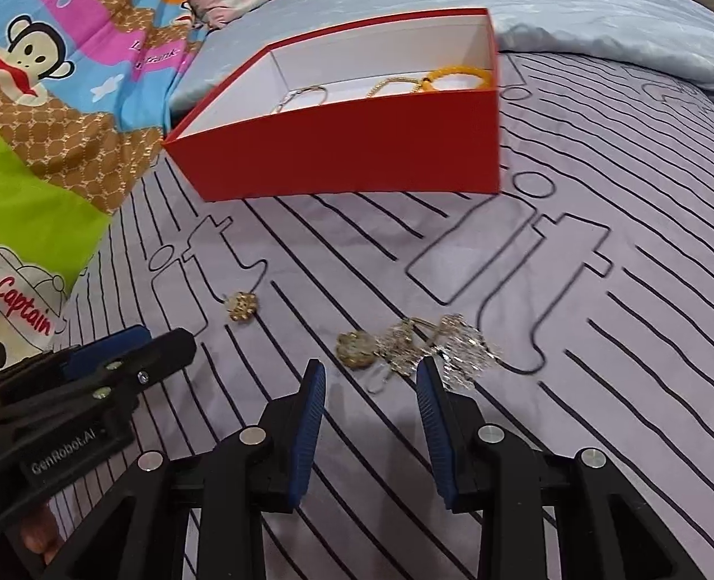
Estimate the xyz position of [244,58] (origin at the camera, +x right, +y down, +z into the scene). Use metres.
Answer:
(-0.154, -0.309, 0.373)

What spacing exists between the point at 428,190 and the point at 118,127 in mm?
491

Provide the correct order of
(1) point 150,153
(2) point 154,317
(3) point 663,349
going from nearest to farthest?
(3) point 663,349, (2) point 154,317, (1) point 150,153

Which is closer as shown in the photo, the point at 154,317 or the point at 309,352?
the point at 309,352

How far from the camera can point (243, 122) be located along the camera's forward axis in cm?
17.8

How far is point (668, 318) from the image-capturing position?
0.113m

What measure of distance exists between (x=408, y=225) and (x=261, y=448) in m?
0.143

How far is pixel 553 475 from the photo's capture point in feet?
0.211

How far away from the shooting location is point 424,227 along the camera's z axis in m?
0.182

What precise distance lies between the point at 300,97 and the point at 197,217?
171 mm

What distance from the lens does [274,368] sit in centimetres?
16.7

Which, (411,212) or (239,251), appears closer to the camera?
(411,212)

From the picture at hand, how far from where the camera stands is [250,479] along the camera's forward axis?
67 millimetres

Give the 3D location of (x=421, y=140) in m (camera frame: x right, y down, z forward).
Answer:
(0.032, -0.076, 0.163)

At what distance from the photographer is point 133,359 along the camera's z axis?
120 mm

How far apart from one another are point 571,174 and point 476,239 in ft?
0.260

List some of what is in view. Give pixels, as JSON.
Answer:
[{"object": "cartoon monkey blanket", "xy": [34, 76]}]

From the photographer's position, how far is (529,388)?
0.126m
